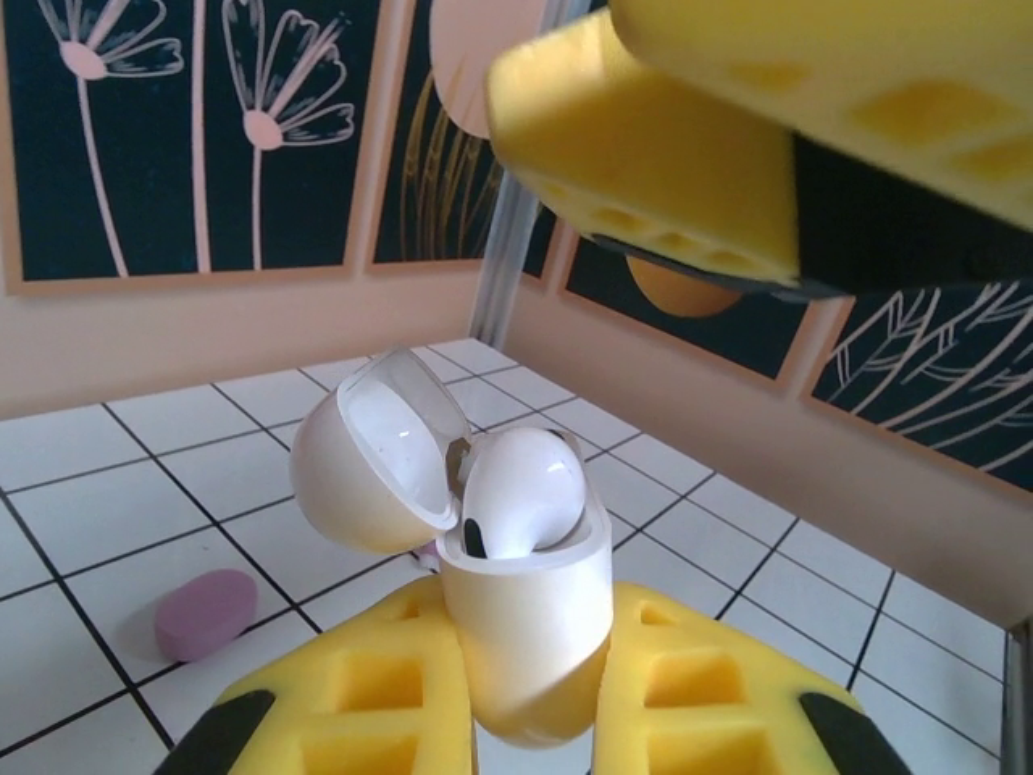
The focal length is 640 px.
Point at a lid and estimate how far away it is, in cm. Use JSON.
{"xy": [378, 452], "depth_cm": 7.1}
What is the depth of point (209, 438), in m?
0.555
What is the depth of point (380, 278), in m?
0.778
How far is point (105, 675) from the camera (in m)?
0.340
